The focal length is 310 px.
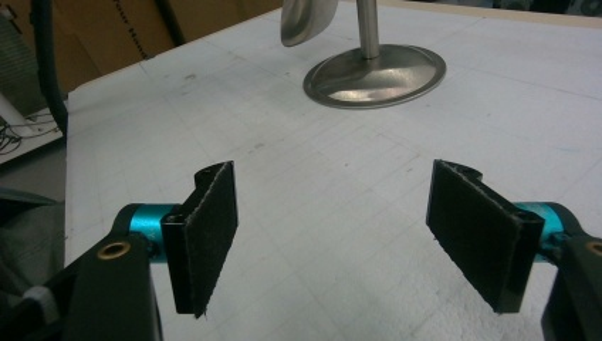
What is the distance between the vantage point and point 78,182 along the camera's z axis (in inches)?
11.27

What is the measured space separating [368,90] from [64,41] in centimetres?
132.3

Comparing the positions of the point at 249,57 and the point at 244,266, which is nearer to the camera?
the point at 244,266

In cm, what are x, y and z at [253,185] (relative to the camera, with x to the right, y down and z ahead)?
(-3.6, 1.2, 23.2)

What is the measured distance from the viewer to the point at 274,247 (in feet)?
0.61

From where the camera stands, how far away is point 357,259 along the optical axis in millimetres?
167

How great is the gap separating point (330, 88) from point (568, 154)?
0.645 ft

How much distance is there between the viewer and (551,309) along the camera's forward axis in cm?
6.5

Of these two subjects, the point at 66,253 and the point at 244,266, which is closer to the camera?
the point at 244,266

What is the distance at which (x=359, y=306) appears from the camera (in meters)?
0.15

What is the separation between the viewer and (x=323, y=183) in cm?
21.8

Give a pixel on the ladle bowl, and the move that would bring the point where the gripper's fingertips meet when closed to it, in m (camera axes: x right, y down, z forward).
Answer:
(305, 22), offset (-0.004, -0.158, 0.205)

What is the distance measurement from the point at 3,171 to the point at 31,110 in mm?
693

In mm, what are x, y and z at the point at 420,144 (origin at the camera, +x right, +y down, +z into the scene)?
(89, -19, 228)

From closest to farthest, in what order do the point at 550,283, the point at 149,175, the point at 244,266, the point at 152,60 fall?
the point at 550,283
the point at 244,266
the point at 149,175
the point at 152,60

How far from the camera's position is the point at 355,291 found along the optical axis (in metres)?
0.15

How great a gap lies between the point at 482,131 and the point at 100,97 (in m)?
0.50

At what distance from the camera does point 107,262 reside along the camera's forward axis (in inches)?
2.36
